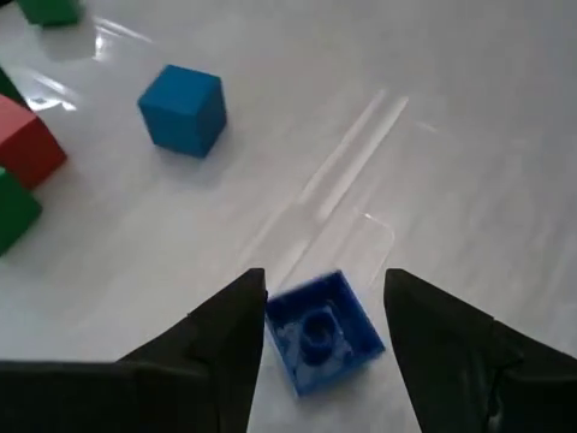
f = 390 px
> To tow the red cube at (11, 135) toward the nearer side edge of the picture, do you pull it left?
yes
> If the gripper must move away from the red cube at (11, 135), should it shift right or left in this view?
right
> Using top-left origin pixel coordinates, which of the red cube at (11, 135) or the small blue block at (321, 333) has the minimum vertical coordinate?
the red cube
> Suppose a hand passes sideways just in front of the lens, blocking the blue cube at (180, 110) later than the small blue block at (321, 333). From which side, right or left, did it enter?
right
